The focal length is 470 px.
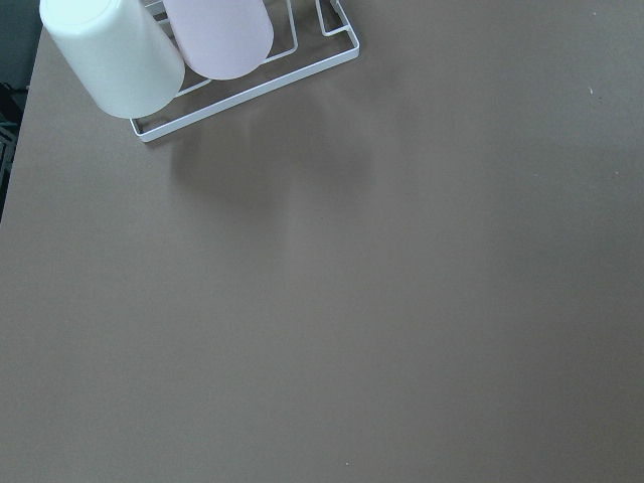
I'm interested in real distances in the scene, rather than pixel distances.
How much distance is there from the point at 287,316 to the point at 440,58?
0.951 ft

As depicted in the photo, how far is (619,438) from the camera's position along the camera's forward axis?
37.9 cm

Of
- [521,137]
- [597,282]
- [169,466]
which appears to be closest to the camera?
[169,466]

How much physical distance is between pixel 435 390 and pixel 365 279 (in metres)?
0.110

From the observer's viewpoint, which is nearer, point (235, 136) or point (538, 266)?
point (538, 266)

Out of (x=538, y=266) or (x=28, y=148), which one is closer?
(x=538, y=266)

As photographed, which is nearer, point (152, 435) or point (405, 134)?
point (152, 435)

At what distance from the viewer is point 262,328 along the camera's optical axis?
405 millimetres

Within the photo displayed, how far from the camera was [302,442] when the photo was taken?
38.4 centimetres

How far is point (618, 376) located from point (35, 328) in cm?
50.1

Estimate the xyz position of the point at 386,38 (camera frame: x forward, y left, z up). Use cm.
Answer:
(46.6, -6.4, 20.5)

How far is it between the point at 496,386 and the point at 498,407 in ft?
0.053

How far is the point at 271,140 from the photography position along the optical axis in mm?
445

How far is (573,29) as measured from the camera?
46.3 cm

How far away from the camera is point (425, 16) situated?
470 mm

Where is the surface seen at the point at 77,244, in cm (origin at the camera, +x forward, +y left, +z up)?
(42.6, 22.3, 0.0)

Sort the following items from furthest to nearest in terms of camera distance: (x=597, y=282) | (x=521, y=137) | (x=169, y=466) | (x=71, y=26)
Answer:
(x=521, y=137) > (x=597, y=282) > (x=169, y=466) > (x=71, y=26)

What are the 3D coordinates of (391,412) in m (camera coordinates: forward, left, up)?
(0.388, -0.057, -0.139)

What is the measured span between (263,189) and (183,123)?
10.1cm

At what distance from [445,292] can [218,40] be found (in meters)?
0.271

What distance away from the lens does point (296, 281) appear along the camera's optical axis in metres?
0.414

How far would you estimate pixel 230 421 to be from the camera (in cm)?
38.9

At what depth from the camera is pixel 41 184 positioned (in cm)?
43.9
